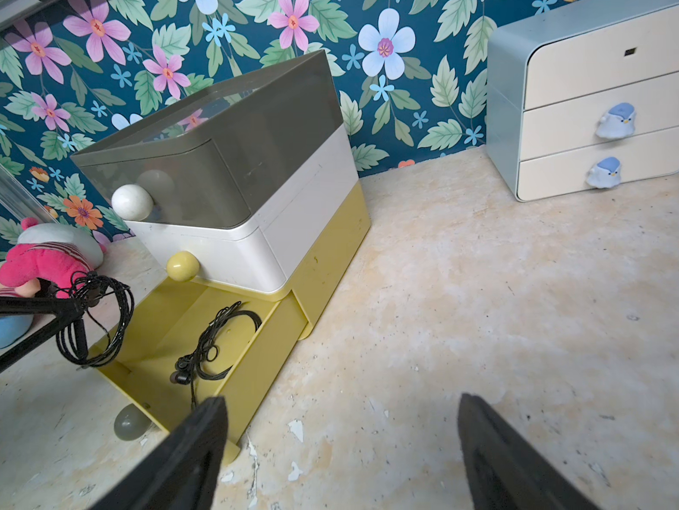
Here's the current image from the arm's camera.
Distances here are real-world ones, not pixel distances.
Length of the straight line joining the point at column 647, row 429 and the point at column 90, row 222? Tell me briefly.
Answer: About 38 inches.
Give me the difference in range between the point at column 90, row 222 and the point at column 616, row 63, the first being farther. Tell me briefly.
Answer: 16 inches behind.
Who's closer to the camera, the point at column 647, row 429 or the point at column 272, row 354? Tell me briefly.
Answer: The point at column 647, row 429 is in front.
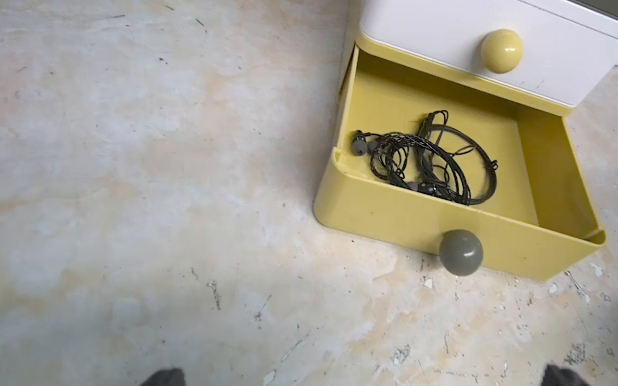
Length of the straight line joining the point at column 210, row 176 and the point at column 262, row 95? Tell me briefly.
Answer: About 4 inches.
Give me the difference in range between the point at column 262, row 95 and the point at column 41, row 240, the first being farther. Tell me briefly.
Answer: 4 inches behind.
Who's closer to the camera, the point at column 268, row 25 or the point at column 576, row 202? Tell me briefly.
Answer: The point at column 576, row 202 is in front.
